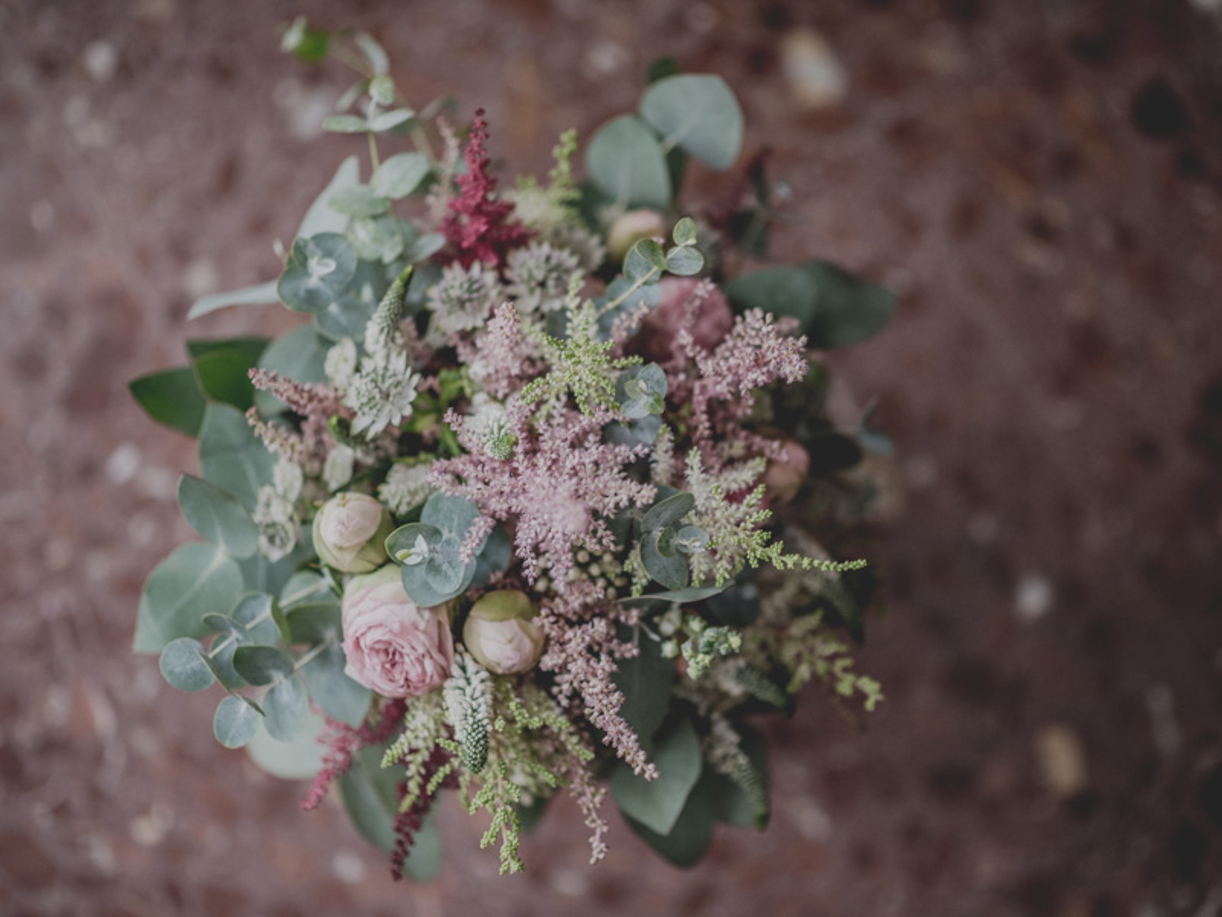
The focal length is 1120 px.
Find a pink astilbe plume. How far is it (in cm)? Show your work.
Location: (545, 485)
Edge pixels: (430, 475), (653, 496)
Size in pixels = √((653 - 430)² + (496 - 475)²) = 224 px
Physical size ≈ 8.3 cm
Distance = focal length × physical size / size in pixels = 1120 × 8.3 / 224 = 41.5 cm
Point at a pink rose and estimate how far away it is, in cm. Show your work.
Location: (394, 637)
Edge pixels: (354, 577), (427, 690)
Size in pixels = √((427 - 354)² + (690 - 577)²) = 135 px
Physical size ≈ 5.1 cm
Distance = focal length × physical size / size in pixels = 1120 × 5.1 / 135 = 42.3 cm
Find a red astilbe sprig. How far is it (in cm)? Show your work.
Location: (479, 209)
Edge pixels: (478, 109), (484, 263)
Size in pixels = √((484 - 478)² + (263 - 109)²) = 154 px
Physical size ≈ 6.3 cm
Distance = focal length × physical size / size in pixels = 1120 × 6.3 / 154 = 45.8 cm
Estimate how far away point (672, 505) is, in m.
0.422
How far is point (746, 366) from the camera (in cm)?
43.4
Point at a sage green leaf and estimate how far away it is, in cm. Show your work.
Location: (382, 809)
Edge pixels: (353, 756), (432, 878)
Size in pixels = √((432 - 353)² + (878 - 756)²) = 145 px
Physical size ≈ 7.4 cm
Distance = focal length × physical size / size in pixels = 1120 × 7.4 / 145 = 57.2 cm
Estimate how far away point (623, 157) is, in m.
0.553
